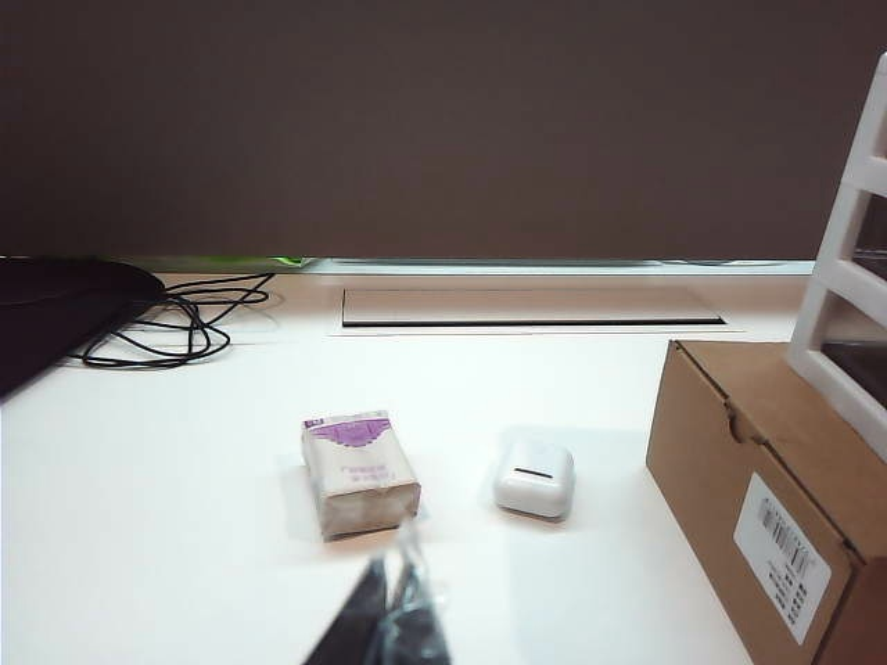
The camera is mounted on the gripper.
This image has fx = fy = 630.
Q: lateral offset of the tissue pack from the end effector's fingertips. 4.3 cm left
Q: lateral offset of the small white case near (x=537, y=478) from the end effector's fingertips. 5.2 cm right
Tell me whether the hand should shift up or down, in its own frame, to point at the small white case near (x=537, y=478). down
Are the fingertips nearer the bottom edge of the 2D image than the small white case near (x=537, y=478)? yes
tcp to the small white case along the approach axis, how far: 19.8 cm
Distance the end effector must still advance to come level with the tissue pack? 18.5 cm
